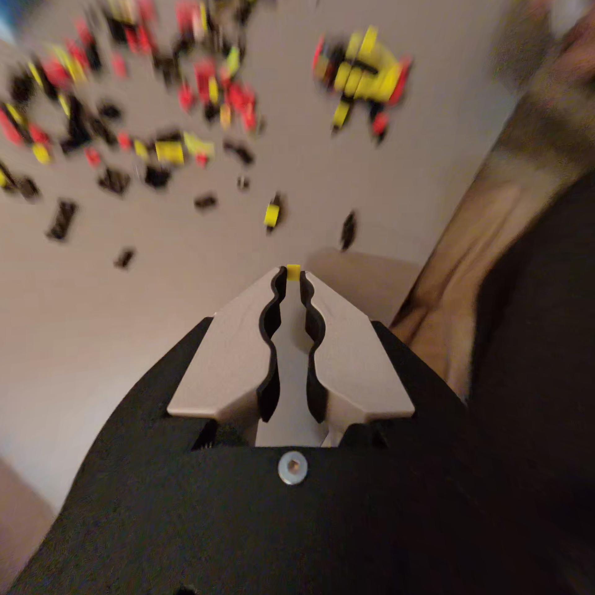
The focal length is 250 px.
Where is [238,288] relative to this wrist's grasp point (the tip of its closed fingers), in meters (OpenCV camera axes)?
(-0.042, 0.008, 0.024)

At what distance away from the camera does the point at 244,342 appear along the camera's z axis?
0.280 feet

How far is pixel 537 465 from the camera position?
14.2 cm

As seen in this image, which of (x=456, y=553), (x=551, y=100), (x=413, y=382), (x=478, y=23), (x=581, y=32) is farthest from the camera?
(x=551, y=100)

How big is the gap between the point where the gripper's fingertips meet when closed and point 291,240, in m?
0.040

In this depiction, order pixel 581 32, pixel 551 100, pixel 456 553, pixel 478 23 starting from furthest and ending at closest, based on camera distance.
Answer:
pixel 551 100 → pixel 478 23 → pixel 581 32 → pixel 456 553

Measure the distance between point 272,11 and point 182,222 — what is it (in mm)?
176

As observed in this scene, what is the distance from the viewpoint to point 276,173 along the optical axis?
0.601 feet

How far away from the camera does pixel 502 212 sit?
0.718 ft

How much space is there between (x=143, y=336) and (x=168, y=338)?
0.054 ft

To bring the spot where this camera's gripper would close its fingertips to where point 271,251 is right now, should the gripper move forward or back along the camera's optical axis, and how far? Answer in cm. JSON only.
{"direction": "forward", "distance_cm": 2.7}

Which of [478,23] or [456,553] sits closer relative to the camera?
[456,553]

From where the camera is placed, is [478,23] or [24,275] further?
[478,23]

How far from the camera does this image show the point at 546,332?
157 mm

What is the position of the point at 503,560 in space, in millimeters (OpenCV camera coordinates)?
(32, 41, 39)

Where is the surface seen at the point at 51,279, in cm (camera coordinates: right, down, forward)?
(-16.6, -1.2, 16.9)

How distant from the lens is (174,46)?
0.177 m

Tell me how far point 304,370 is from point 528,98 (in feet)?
4.775

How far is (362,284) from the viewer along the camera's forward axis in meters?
0.183

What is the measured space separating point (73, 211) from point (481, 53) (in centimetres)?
33.0

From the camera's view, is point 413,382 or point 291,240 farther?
point 291,240

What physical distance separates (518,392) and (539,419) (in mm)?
17

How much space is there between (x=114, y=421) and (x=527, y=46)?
356 millimetres

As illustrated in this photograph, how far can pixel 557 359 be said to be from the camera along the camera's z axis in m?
0.148

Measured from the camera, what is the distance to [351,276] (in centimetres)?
18.3

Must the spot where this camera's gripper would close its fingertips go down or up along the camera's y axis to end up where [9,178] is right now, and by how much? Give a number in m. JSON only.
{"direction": "up", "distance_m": 0.065}

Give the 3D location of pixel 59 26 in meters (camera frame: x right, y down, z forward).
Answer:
(-0.170, -0.193, 0.178)
